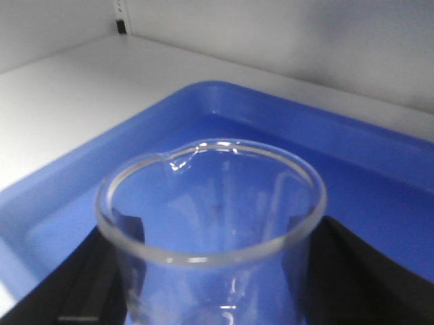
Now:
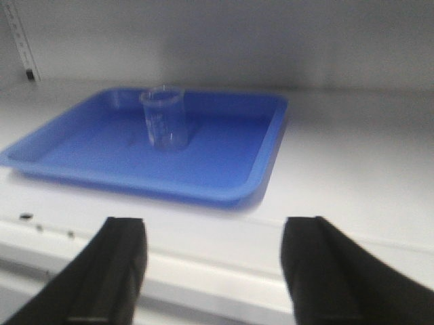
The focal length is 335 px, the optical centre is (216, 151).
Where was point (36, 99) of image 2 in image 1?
[114, 69]
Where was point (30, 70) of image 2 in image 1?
[121, 21]
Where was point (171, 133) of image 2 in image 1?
hidden
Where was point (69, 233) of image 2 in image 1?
out of view
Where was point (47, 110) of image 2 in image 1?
[119, 94]
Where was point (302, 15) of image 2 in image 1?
out of view
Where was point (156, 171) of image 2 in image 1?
out of view
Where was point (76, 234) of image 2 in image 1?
out of view
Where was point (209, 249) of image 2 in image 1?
out of view
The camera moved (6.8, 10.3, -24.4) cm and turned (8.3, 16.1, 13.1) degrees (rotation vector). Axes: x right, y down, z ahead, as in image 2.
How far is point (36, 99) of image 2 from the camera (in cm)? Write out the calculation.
Same point in image 1: (114, 69)
Lens distortion: small
Without the rotation = (114, 69) rotated by (-8.3, -16.1, -13.1) degrees = (-11, 151)
Shift in y = 151 − 99 = 52 px
Pixels from centre = 151 − 151 = 0 px
Depth = (focal length × move down − pixels from centre × move ahead) / shift = (335 × 10.3 − 0 × (-24.4)) / 52 = (3450.5 − 0) / 52 = 3450.5 / 52 = 66.4 cm
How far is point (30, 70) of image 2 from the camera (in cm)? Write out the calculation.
Same point in image 1: (121, 21)
Lens distortion: small
Without the rotation = (121, 21) rotated by (-8.3, -16.1, -13.1) degrees = (-11, 98)
Shift in x = -11 − 30 = -41 px
Pixels from centre = -11 − 216 = -227 px
Depth = (focal length × move right − pixels from centre × move ahead) / shift = (335 × 6.8 − (-227) × (-24.4)) / (-41) = (2278 − 5538.8) / (-41) = -3260.8 / (-41) = 79.5 cm
